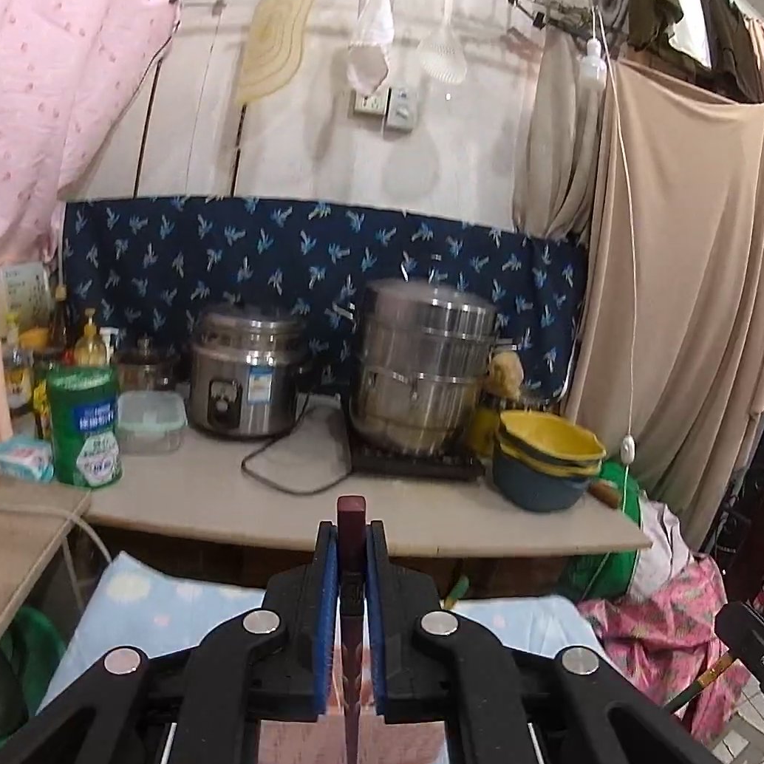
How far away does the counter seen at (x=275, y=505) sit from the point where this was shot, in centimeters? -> about 74.4 cm
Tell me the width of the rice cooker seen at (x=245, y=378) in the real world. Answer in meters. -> about 0.223 m
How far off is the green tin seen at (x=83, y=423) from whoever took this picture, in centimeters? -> about 62.5 cm
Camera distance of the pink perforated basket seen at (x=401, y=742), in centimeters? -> about 31.7 cm
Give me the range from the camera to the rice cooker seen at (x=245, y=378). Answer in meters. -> about 0.881 m
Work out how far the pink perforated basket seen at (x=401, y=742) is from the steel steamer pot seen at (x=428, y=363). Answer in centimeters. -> about 63.4 cm
